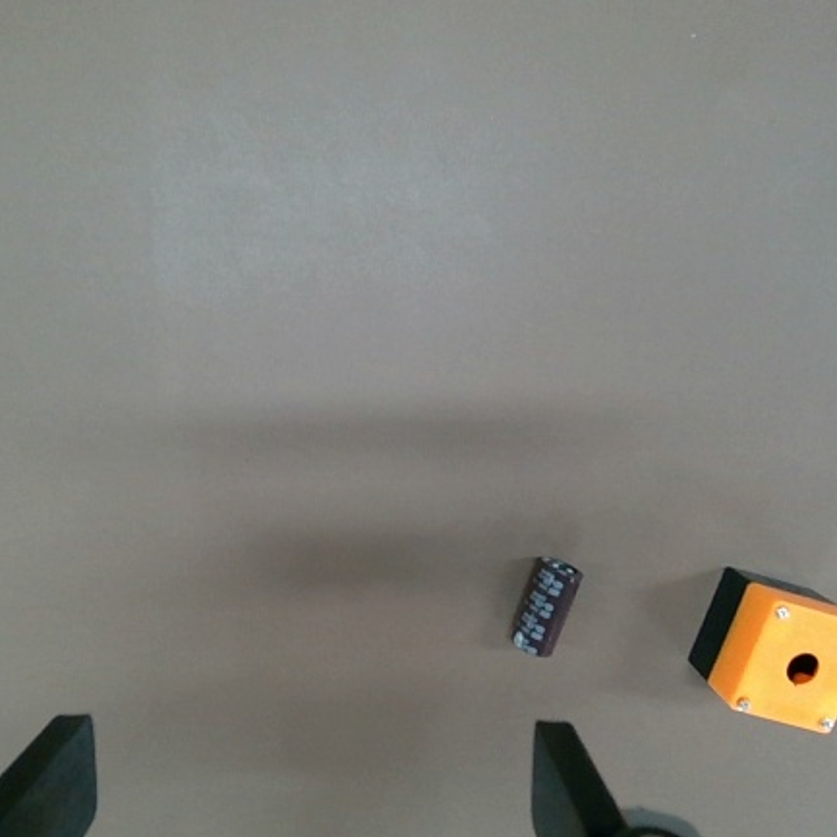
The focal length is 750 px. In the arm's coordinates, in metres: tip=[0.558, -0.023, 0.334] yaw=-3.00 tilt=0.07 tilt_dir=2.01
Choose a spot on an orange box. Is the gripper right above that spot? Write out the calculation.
Orange box: at (785, 652)
Where the gripper would land: (337, 462)
Offset right in the image ≈ 0.281 m
Offset up in the image ≈ -0.115 m
Image right, in the arm's axes = (cos(yaw), sin(yaw)) = (cos(-3.00), sin(-3.00)) = (-0.990, -0.141)
Image up, in the arm's axes = (-sin(yaw), cos(yaw)) = (0.141, -0.990)
Move = offset right · image right + offset up · image up = 0.281 · (-0.990, -0.141) + (-0.115) · (0.141, -0.990) = (-0.294, 0.074) m
Target = tip + move = (0.558, -0.023) + (-0.294, 0.074) = (0.264, 0.051) m
Length of the move = √((-0.294)² + 0.074²) = 0.303 m
Lined up (within 0.02 m)? 0.303 ≥ 0.02, so no
